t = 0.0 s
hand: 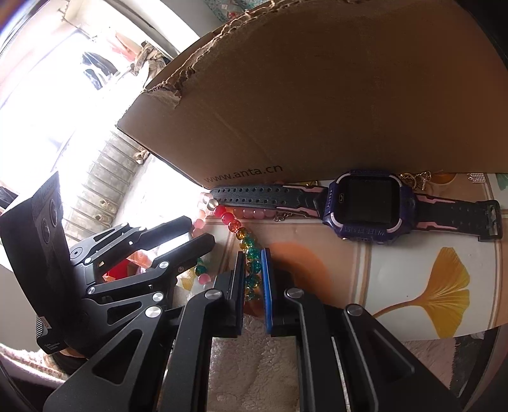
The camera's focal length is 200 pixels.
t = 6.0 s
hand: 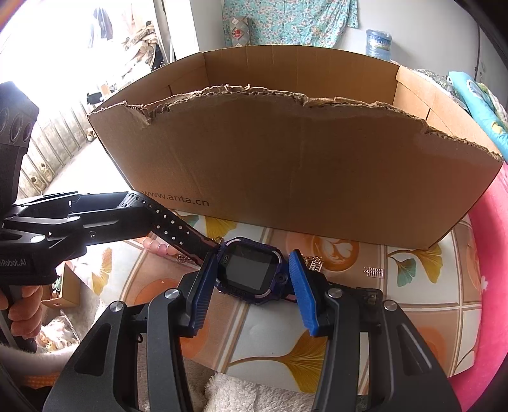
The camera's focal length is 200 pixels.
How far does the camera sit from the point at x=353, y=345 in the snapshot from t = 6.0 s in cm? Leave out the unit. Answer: 4.4
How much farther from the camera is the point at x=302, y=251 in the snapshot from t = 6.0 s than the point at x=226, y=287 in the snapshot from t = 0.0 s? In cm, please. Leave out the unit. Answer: 6.0
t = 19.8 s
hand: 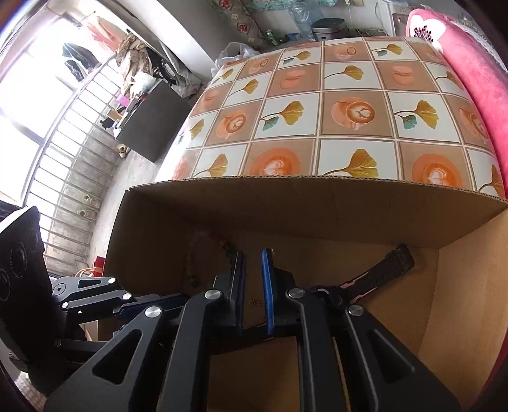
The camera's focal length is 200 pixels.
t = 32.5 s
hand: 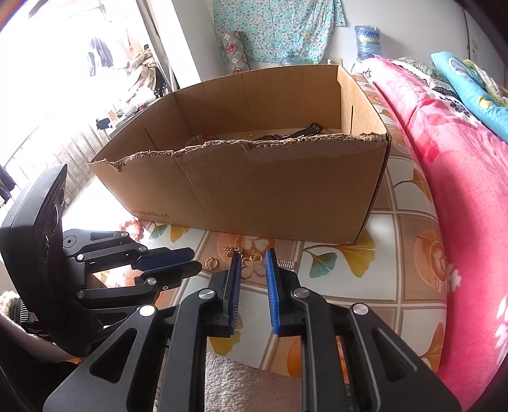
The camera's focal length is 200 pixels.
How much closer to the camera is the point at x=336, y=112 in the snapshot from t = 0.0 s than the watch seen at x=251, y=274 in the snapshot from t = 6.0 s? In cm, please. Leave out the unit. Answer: 4.1
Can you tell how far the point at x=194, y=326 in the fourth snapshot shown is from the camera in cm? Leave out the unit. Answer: 6.2
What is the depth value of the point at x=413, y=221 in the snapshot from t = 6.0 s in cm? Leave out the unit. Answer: 10.8
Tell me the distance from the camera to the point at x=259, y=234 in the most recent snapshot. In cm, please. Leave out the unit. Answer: 19.4
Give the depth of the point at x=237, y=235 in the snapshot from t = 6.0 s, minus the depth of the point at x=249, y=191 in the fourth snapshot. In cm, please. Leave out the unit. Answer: 2.2
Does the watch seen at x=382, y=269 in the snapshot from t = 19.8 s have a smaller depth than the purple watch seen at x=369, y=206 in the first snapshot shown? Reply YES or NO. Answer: NO
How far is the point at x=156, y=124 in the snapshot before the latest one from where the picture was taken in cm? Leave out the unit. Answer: 125.1
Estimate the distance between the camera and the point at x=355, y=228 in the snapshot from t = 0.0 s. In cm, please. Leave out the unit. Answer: 9.4
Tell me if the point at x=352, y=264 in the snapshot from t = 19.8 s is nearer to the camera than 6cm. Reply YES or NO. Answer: NO
